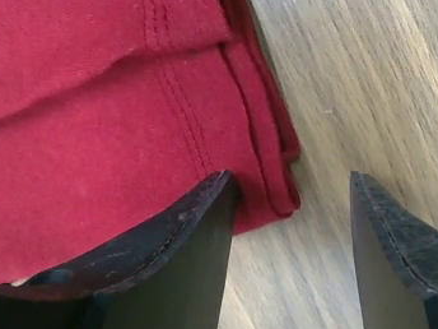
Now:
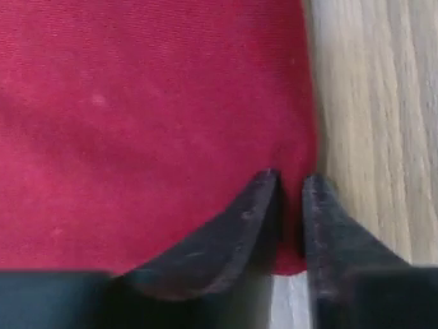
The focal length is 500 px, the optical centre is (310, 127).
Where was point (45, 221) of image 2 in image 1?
out of view
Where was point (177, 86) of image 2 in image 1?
out of view
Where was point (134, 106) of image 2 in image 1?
out of view
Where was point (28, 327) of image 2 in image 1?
on the gripper
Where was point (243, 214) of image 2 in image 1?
on the gripper
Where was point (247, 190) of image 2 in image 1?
on the gripper
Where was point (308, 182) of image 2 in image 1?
on the gripper
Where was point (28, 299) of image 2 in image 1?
on the gripper
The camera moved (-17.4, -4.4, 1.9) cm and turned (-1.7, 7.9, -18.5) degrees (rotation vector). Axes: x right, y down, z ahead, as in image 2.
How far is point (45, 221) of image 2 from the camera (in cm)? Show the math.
Match in image 1: out of view, so can't triangulate
Depth by eye ≈ 16.1 cm
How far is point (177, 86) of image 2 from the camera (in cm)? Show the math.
Match in image 1: out of view, so can't triangulate
Depth by eye ≈ 14.6 cm
